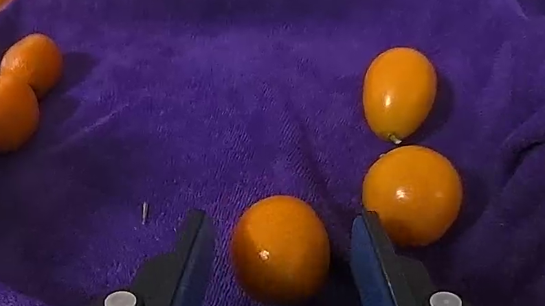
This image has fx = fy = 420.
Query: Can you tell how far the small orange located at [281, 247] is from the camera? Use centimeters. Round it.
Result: 12 cm
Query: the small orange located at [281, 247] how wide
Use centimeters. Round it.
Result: 3 cm
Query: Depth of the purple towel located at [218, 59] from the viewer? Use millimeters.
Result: 230 mm
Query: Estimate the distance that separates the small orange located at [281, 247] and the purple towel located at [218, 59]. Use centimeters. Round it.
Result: 14 cm
